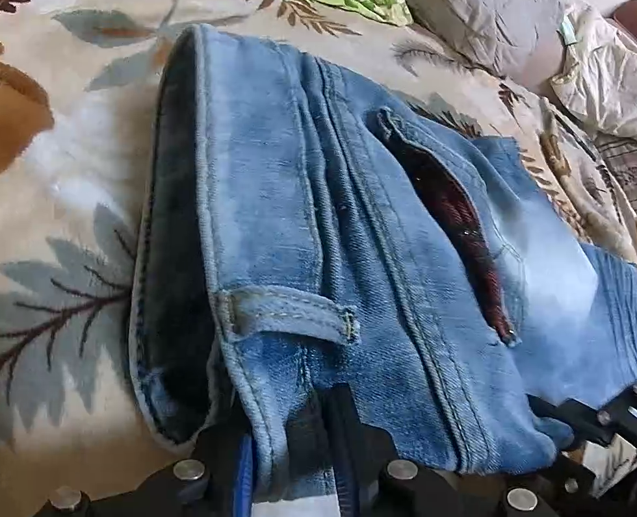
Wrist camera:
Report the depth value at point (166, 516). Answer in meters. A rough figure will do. ~0.06 meters
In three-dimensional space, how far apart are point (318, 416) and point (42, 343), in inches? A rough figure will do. ~4 inches
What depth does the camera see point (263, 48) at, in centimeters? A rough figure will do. ~16 centimeters
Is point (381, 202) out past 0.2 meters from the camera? No
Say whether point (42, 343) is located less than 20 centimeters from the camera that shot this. Yes
